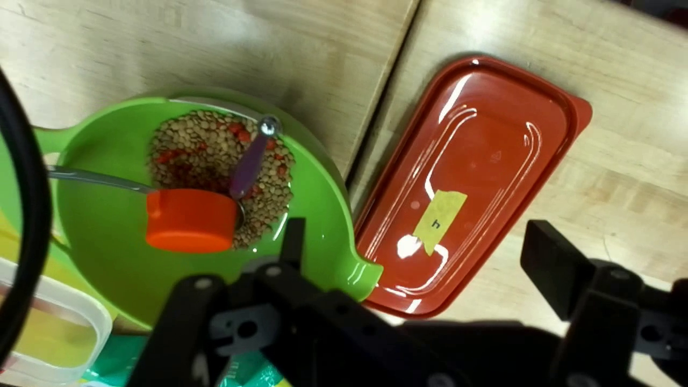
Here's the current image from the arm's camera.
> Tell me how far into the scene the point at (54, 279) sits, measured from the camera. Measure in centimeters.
32 cm
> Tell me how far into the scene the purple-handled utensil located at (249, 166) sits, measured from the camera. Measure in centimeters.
25 cm
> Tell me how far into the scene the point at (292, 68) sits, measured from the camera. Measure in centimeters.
28 cm
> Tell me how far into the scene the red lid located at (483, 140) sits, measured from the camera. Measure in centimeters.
29 cm
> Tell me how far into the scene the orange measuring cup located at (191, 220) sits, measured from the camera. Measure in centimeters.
28 cm
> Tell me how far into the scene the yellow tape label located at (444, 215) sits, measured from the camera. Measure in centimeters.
33 cm
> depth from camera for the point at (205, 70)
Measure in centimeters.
28 cm
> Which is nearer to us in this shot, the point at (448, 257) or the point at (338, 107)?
The point at (338, 107)
